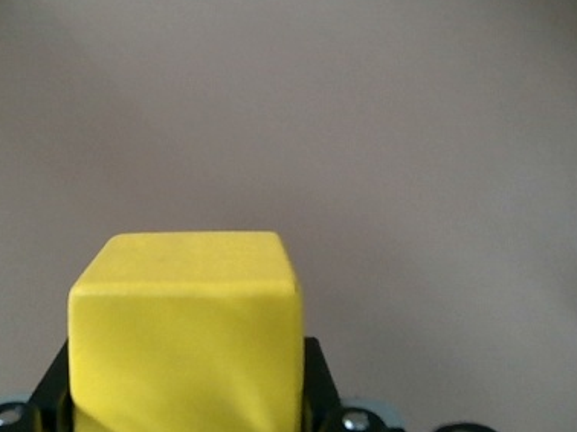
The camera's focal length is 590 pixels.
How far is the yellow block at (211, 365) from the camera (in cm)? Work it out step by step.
Physical size ≈ 4.9 cm
Edge pixels: (71, 369), (301, 364)
Size in the image = sqrt((301 - 71)^2 + (369 - 364)^2) = 230 px
Depth = focal length * physical size / size in the image = 590 * 4.9 / 230 = 12.6 cm
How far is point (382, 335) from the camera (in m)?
0.513
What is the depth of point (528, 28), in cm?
46.2
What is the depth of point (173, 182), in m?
0.517
